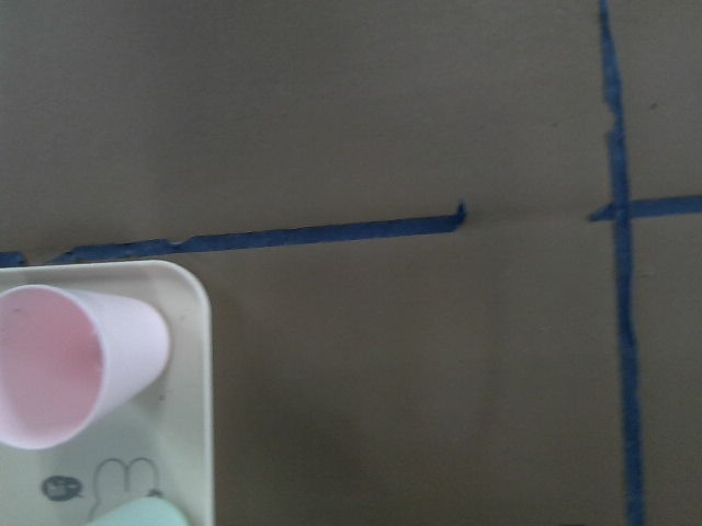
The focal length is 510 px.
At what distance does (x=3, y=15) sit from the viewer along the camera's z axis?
0.34m

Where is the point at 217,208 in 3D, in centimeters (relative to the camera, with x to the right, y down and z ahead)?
(-8.4, -3.3, 31.8)

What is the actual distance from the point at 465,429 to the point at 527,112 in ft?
0.62

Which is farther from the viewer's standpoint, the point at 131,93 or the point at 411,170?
the point at 131,93

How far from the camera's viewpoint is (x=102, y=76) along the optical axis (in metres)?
0.33

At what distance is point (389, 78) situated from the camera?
0.31 m

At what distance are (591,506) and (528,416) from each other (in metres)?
0.06

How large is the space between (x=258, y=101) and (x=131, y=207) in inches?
4.17

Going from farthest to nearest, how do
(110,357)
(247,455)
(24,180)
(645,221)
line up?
1. (24,180)
2. (247,455)
3. (645,221)
4. (110,357)

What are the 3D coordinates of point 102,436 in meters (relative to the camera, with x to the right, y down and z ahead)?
(-0.158, 0.111, 0.320)

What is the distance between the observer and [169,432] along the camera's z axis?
315 mm

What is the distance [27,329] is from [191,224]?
10.6 centimetres

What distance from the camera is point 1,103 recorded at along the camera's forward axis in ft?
1.10

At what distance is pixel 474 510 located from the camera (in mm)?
295

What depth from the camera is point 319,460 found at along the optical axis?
12.03 inches

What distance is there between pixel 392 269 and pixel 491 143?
0.10 meters

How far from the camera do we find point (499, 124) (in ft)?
0.98

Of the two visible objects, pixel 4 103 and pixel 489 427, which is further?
pixel 4 103

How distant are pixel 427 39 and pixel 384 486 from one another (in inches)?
10.57

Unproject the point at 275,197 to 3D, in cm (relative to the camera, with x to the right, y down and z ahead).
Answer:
(-4.7, -3.9, 31.4)

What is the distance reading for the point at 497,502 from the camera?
294 mm

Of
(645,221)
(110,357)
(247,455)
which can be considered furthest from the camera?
(247,455)
